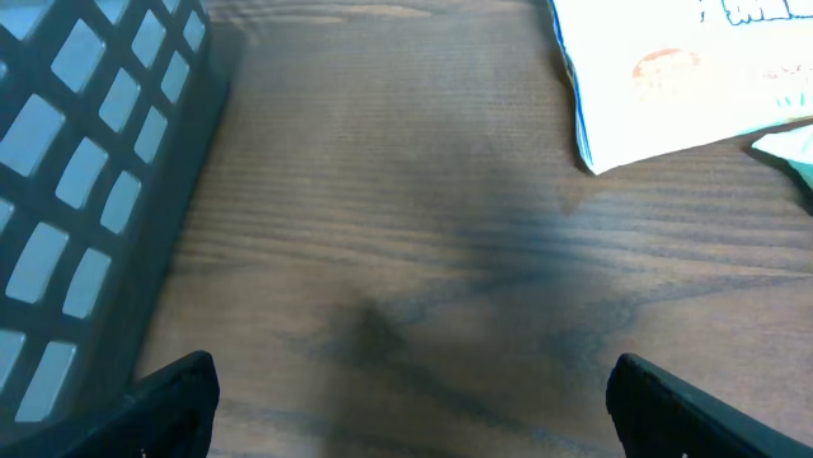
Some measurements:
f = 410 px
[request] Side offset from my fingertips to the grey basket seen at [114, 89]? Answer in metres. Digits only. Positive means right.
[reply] -0.116
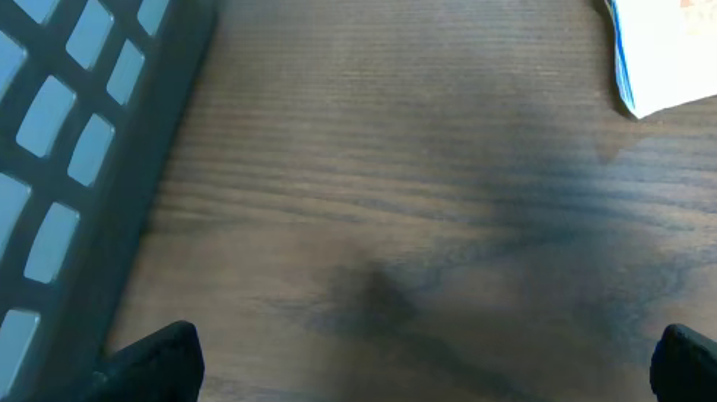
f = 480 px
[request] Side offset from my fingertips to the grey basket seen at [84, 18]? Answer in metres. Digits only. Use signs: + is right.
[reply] -0.116
